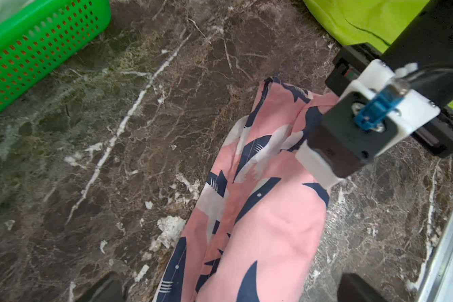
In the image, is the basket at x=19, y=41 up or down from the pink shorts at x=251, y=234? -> up
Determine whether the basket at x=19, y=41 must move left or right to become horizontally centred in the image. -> right
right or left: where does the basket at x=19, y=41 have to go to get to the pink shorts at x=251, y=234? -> right
